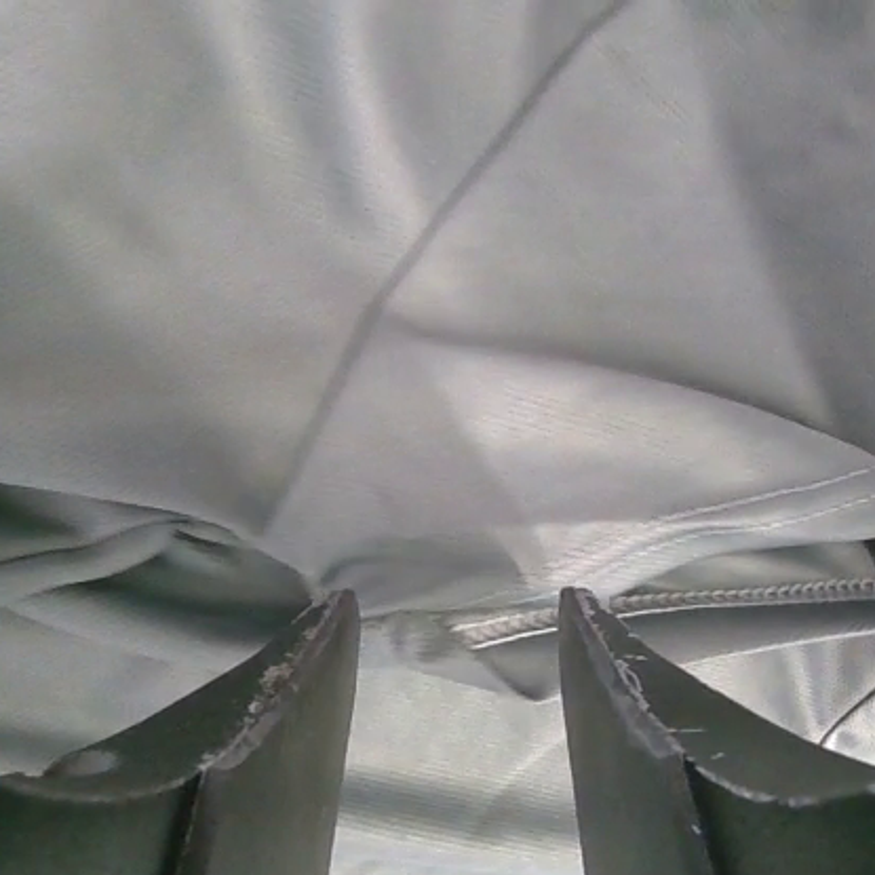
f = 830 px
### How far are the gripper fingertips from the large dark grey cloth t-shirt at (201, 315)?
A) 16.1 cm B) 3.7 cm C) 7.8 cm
C) 7.8 cm

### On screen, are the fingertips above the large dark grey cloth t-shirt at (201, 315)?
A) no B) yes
A) no

